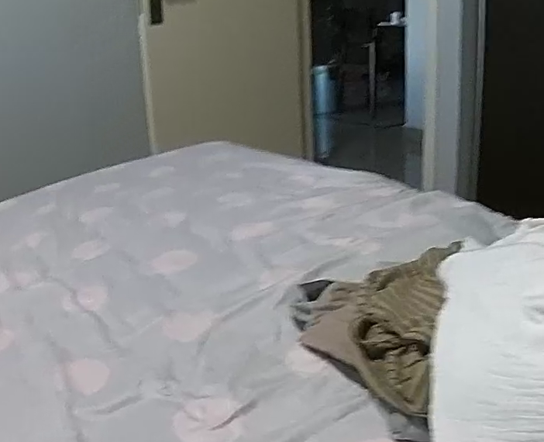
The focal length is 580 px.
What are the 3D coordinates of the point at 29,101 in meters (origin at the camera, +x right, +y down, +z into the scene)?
(-0.843, -0.444, 1.879)

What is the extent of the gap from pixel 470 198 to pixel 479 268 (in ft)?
5.286

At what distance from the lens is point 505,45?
1.763 metres

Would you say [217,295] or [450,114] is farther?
[450,114]

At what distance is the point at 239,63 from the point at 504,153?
3.496 ft

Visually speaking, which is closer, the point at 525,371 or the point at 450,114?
the point at 525,371

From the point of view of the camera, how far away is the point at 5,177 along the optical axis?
188.0cm

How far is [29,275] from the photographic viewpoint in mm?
865

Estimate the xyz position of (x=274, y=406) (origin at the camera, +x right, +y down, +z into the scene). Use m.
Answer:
(0.001, 0.174, 0.531)

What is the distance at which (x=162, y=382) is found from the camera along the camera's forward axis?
578 millimetres

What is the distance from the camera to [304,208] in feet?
3.318

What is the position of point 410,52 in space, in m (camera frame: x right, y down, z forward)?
(0.721, -0.945, 3.043)

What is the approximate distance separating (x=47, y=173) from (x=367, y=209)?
4.510 feet

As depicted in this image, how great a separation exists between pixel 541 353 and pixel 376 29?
3.574 m

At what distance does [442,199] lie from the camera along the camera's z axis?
40.27 inches

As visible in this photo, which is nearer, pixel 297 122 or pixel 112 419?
pixel 112 419

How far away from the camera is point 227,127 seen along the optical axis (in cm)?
230.3

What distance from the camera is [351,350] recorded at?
0.561 metres

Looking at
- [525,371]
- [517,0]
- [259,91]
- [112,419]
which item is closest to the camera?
[525,371]

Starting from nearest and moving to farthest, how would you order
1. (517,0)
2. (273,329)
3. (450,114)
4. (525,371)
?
(525,371) < (273,329) < (517,0) < (450,114)

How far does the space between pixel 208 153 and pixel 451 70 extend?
926 millimetres

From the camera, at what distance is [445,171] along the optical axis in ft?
6.650

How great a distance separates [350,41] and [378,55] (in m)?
0.231
